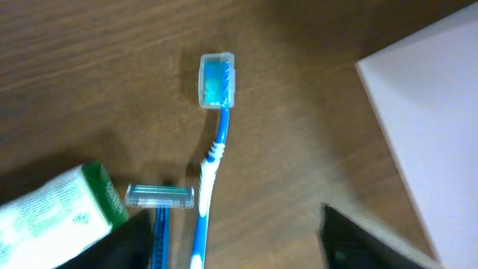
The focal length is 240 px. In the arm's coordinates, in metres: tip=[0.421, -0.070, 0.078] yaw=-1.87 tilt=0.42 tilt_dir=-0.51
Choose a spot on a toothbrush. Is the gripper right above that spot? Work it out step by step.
Toothbrush: pixel (216, 84)
Spot straight below the gripper: (227, 174)
Offset right in the picture ≈ -0.009 m
Offset up in the picture ≈ 0.063 m
Picture right, in the arm's axes = (cos(yaw), sin(yaw)) = (cos(-1.87), sin(-1.87)) = (-0.295, -0.956)
Picture up, in the arm's axes = (-sin(yaw), cos(yaw)) = (0.956, -0.295)
Move = offset right * picture right + offset up * picture up = -0.009 * (-0.295, -0.956) + 0.063 * (0.956, -0.295) = (0.063, -0.010) m
Goal = tip + move = (0.421, -0.070) + (0.063, -0.010) = (0.484, -0.080) m
Length of the move = sqrt(0.063^2 + (-0.010)^2) = 0.064 m
Lined up (within 0.02 m)? 0.064 >= 0.02, so no
